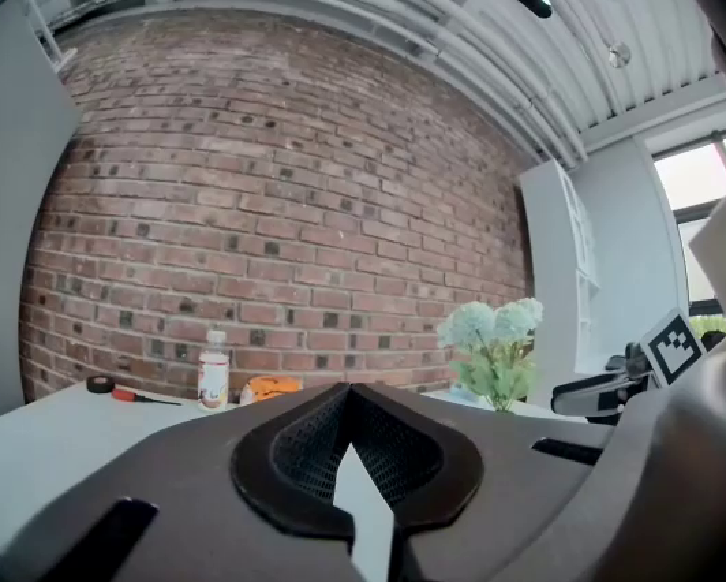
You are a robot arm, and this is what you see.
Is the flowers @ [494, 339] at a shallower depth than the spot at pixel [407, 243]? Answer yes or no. Yes.
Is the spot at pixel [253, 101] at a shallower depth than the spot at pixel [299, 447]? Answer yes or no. No.
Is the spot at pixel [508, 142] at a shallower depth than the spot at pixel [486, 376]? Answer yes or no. No.
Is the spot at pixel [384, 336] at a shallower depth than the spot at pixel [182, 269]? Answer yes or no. No.
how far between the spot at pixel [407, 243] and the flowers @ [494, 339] 498 mm.
